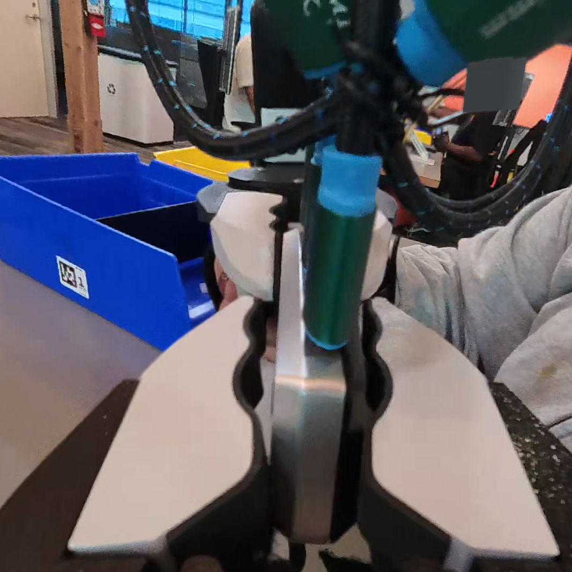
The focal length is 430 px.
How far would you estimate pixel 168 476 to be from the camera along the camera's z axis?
0.07 metres

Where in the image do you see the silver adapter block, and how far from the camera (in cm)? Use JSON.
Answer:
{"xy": [304, 421], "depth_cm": 8.1}

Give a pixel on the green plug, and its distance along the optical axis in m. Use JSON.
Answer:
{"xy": [337, 265], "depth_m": 0.078}

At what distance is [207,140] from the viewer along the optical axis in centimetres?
10.3

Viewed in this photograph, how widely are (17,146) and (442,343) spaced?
440.4 cm

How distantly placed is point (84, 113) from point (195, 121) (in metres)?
4.06

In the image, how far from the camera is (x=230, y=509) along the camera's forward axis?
0.07m

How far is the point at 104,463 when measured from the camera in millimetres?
73

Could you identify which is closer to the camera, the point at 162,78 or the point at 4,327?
the point at 162,78

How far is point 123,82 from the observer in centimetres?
453.4

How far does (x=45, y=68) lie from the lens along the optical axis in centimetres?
491.6

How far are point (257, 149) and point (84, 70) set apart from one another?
4051 mm

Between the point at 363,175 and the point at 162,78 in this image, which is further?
the point at 162,78

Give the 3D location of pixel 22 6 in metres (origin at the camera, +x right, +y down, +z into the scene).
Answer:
(-2.448, -2.573, 4.543)

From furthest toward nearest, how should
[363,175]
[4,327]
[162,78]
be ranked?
1. [4,327]
2. [162,78]
3. [363,175]

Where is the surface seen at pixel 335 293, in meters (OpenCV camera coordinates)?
(0.009, 0.002, 0.080)

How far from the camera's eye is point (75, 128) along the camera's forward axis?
3728 mm

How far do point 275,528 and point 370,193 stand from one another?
0.228 feet

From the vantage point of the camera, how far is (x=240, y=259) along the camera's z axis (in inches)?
5.90
